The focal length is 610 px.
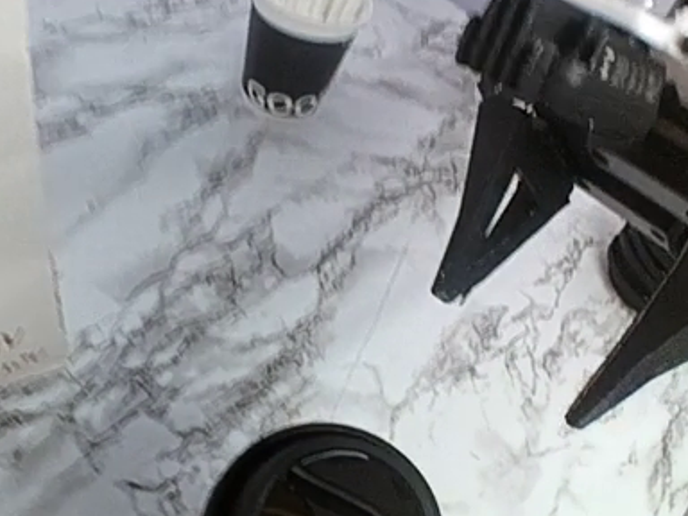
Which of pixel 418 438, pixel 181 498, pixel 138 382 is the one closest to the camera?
pixel 181 498

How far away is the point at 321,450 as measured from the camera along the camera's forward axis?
20.1 centimetres

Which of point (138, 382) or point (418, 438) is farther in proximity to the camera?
point (418, 438)

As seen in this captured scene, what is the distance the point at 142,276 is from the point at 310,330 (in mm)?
108

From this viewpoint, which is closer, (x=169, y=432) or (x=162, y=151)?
(x=169, y=432)

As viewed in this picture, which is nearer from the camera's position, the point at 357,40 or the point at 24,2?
the point at 24,2

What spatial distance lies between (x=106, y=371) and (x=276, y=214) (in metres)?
0.161

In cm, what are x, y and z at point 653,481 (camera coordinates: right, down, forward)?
(23.1, 16.0, 38.8)

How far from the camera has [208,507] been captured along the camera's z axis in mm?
185

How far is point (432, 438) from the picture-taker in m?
0.353

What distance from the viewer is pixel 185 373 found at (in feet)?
1.072

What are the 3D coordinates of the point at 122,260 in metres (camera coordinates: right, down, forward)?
(-0.135, 0.001, 0.353)

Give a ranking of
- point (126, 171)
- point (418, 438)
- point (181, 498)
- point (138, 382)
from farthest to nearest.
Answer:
1. point (126, 171)
2. point (418, 438)
3. point (138, 382)
4. point (181, 498)

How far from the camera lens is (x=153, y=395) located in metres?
0.313

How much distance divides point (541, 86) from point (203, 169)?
12.82 inches

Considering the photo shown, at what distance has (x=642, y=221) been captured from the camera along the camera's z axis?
0.212 m

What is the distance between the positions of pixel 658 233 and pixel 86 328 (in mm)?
292

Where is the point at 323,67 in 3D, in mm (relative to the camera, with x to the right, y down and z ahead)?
(-13, -138, 423)

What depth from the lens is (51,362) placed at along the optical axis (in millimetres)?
288

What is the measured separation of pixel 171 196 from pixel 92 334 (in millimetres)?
115

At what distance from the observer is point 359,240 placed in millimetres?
423

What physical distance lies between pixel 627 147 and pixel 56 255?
0.313 meters

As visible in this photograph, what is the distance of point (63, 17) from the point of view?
0.469 meters
